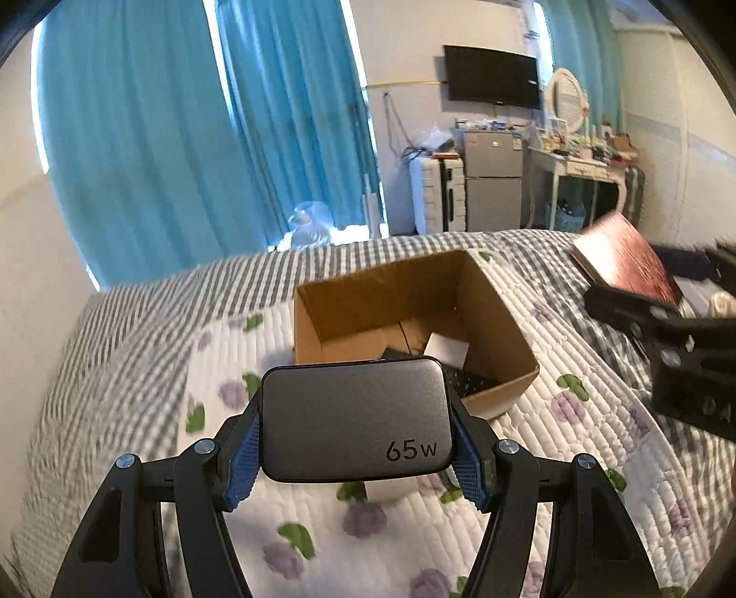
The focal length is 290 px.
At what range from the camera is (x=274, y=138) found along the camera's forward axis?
1.808 m

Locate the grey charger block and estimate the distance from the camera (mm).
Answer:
[355,419], 85 mm

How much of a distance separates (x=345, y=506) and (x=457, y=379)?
18.8 centimetres

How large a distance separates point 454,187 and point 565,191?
1031mm

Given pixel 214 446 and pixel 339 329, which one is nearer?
pixel 214 446

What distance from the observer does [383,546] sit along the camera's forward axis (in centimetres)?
20.6

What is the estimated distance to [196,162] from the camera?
1.215 meters

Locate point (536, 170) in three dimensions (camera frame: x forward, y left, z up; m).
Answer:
(1.674, -1.214, 0.936)

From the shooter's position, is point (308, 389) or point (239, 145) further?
point (239, 145)

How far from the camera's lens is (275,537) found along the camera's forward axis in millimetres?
206

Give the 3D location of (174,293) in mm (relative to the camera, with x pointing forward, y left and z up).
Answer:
(530, 420, 17)

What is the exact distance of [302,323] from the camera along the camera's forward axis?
313 millimetres

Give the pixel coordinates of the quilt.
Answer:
(531, 445)

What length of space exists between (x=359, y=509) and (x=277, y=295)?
1.195ft

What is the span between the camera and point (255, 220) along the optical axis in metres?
1.960

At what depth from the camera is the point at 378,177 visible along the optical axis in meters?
1.986

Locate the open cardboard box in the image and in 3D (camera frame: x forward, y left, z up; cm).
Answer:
[362,304], at (36.8, 0.7, -0.7)

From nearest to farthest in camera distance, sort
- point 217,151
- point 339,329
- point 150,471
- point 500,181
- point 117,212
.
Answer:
point 150,471 → point 339,329 → point 117,212 → point 217,151 → point 500,181

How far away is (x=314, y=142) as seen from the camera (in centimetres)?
186.9

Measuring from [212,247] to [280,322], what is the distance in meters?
1.213
